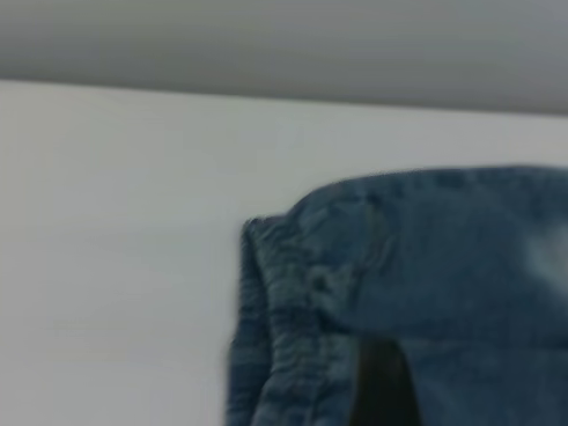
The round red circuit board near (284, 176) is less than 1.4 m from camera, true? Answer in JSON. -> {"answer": null}
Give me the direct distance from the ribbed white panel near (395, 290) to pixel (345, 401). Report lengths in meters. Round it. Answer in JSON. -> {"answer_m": null}
